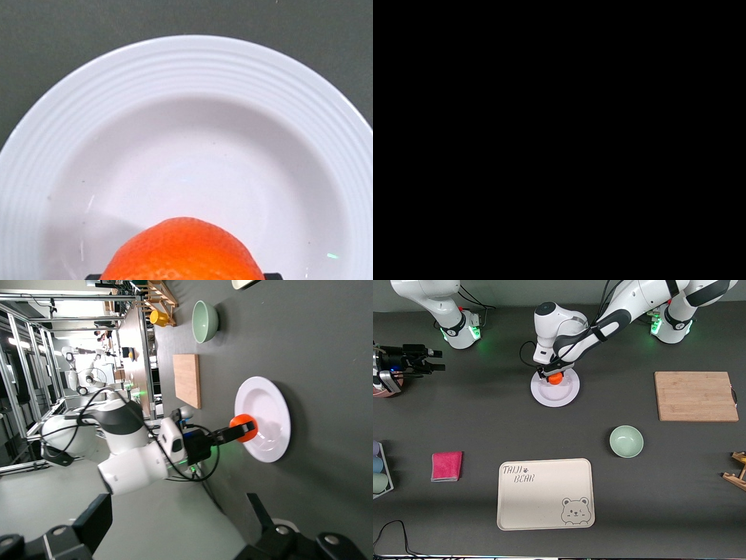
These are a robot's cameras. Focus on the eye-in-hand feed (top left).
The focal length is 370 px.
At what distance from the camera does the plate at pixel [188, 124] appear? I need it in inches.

8.0 in

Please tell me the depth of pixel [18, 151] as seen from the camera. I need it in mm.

190 mm

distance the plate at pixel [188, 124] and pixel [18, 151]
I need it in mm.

88 mm

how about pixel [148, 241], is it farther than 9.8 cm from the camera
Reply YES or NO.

YES

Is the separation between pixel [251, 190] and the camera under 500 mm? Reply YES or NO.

YES

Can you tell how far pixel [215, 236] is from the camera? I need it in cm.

13.4 cm

